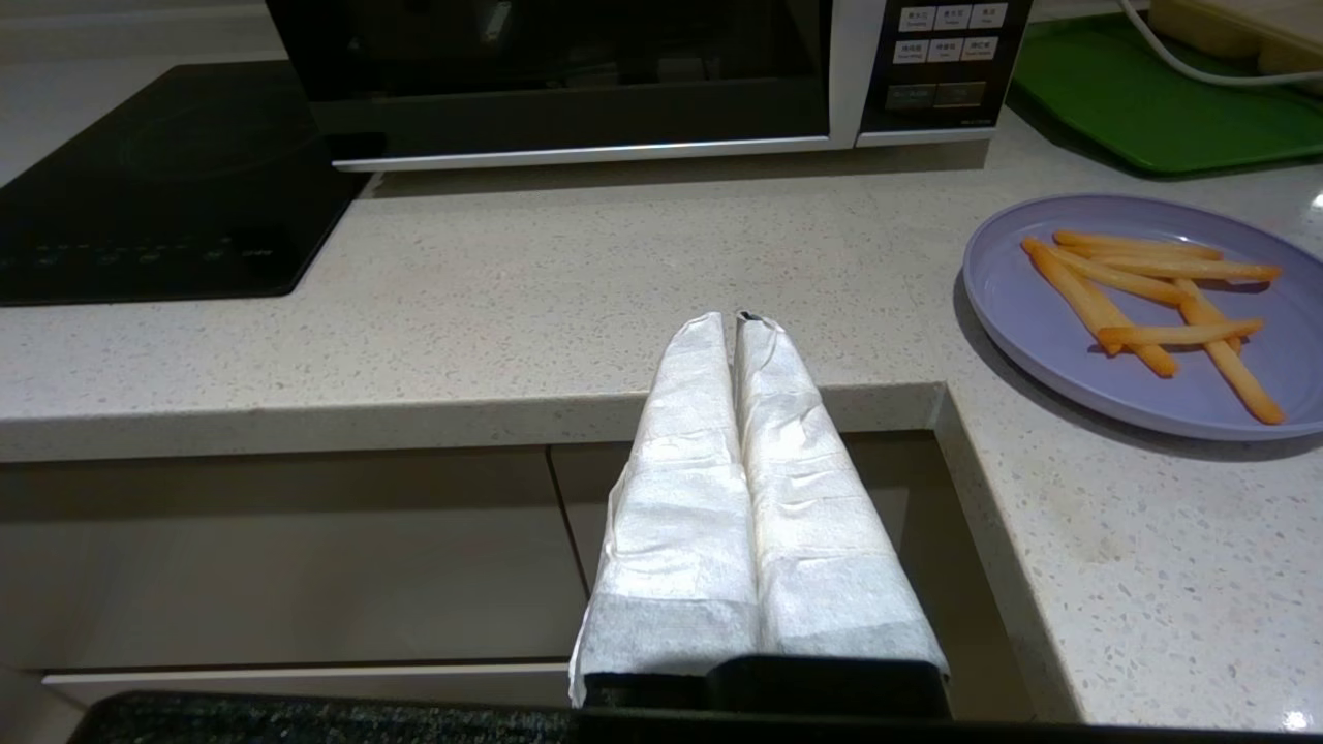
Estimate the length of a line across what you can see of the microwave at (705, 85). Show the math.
Physical size ≈ 47.7 cm
Endpoints: (302, 85), (1008, 85)
Size in pixels = 1008 - 302 = 706 px
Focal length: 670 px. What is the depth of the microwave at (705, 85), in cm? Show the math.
Depth = focal length × physical size / size in pixels = 670 × 47.7 / 706 = 45.3 cm
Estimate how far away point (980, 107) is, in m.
0.454
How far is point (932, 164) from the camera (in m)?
0.473
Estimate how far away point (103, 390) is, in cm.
38.5
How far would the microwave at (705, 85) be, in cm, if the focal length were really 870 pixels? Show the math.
Depth = focal length × physical size / size in pixels = 870 × 47.7 / 706 = 58.8 cm
